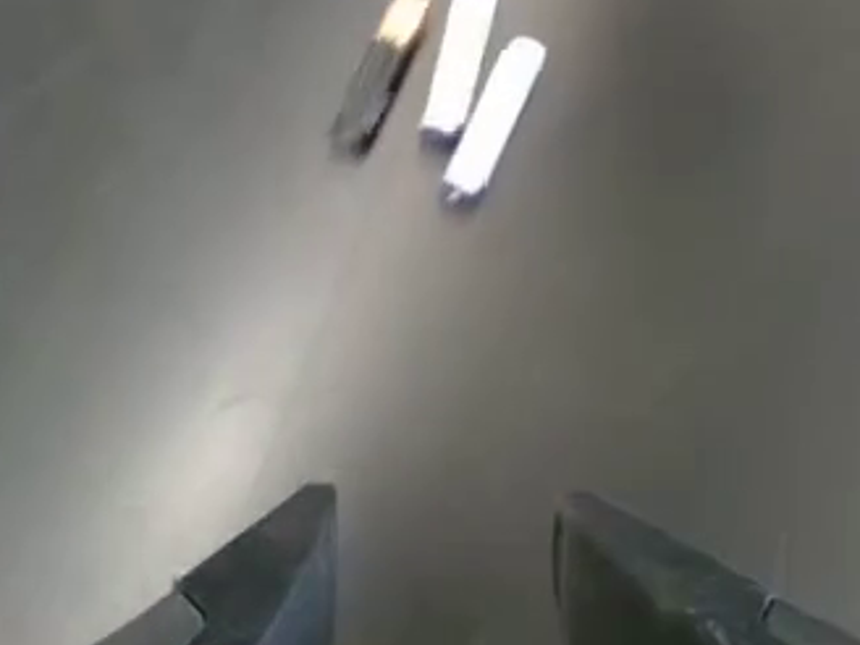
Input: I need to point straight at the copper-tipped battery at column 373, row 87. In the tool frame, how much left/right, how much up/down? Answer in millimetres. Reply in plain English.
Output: Aligning the claw with the copper-tipped battery at column 373, row 87 in the gripper's frame takes 9 millimetres left and 52 millimetres up.
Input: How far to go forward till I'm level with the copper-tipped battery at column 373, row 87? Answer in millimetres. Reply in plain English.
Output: To be level with the copper-tipped battery at column 373, row 87, the gripper must still advance 139 millimetres.
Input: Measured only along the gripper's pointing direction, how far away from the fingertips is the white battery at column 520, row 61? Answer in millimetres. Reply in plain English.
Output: In the gripper's forward direction, the gap from the tips to the white battery at column 520, row 61 measures 140 millimetres.
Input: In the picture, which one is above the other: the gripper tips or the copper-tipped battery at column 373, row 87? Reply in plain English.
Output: The copper-tipped battery at column 373, row 87 appears above the gripper tips in the picture.
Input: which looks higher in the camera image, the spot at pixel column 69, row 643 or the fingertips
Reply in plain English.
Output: The fingertips are higher in the camera image.
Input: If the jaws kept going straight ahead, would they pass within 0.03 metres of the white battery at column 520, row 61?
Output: No.
